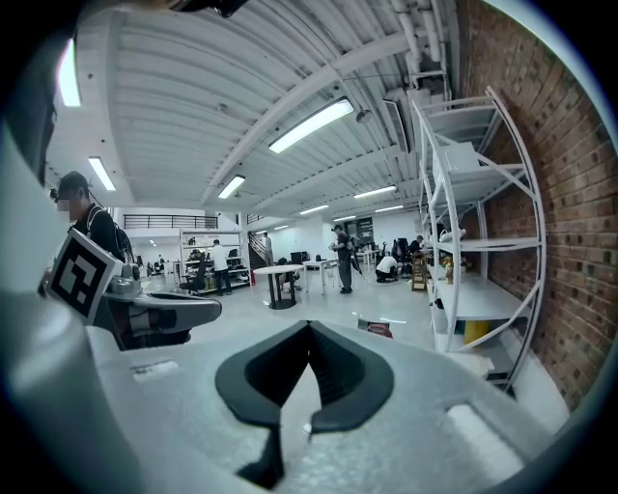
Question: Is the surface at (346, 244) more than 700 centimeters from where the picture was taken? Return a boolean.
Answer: False

